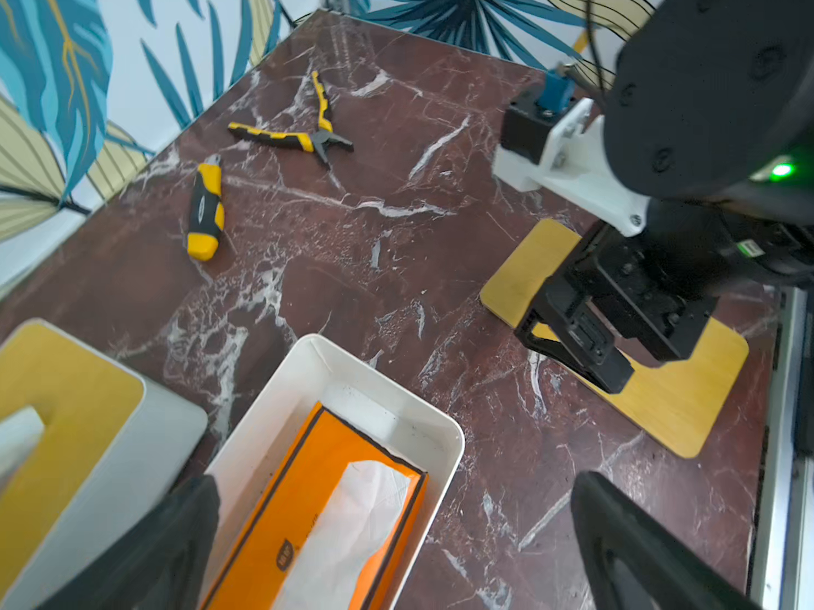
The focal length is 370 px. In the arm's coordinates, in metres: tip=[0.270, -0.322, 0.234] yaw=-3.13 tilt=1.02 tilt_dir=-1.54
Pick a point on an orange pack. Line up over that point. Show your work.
Orange pack: at (294, 505)
Going straight down, the gripper lands at: (402, 505)
Offset right in the picture ≈ -0.066 m
Offset up in the picture ≈ 0.001 m
Picture right, in the arm's axes = (cos(yaw), sin(yaw)) = (cos(-3.13), sin(-3.13)) = (-1.000, -0.012)
Picture up, in the arm's axes = (-sin(yaw), cos(yaw)) = (0.012, -1.000)
Move = offset right × picture right + offset up × picture up = -0.066 × (-1.000, -0.012) + 0.001 × (0.012, -1.000) = (0.066, 0.000) m
New position = tip + move = (0.270, -0.322) + (0.066, 0.000) = (0.336, -0.322) m
Distance to move = √(0.066² + 0.000²) = 0.066 m
Lined up before the move (within 0.02 m)? 0.066 ≥ 0.02, so no
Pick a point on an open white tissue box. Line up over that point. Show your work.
Open white tissue box: at (383, 383)
Going straight down, the gripper lands at: (402, 505)
Offset right in the picture ≈ -0.012 m
Offset up in the picture ≈ 0.071 m
Picture right, in the arm's axes = (cos(yaw), sin(yaw)) = (cos(-3.13), sin(-3.13)) = (-1.000, -0.012)
Picture up, in the arm's axes = (-sin(yaw), cos(yaw)) = (0.012, -1.000)
Move = offset right × picture right + offset up × picture up = -0.012 × (-1.000, -0.012) + 0.071 × (0.012, -1.000) = (0.013, -0.071) m
New position = tip + move = (0.270, -0.322) + (0.013, -0.071) = (0.283, -0.393) m
Distance to move = √(0.013² + (-0.071)²) = 0.072 m
Lined up before the move (within 0.02 m)? 0.072 ≥ 0.02, so no
